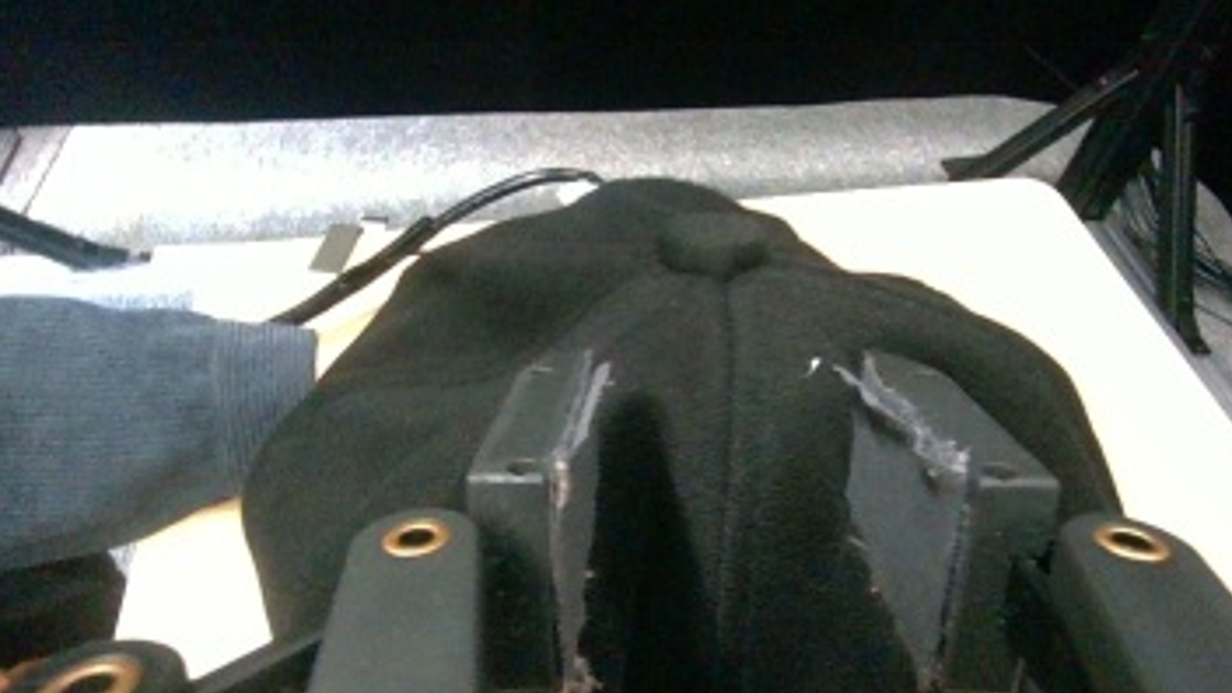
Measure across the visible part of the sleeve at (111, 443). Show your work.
True size ≈ 11.4 cm
Endpoints: (111, 309), (111, 547)
Apparent size = 547 - 309 = 238 px
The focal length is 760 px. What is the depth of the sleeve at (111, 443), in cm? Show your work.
Distance from the camera = focal length * true size / apparent size = 760 * 11.4 / 238 = 36.4 cm
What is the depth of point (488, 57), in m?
1.279
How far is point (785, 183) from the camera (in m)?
1.420
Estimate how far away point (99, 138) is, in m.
1.463
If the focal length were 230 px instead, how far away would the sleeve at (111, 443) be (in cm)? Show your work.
Distance from the camera = focal length * true size / apparent size = 230 * 11.4 / 238 = 11.0 cm
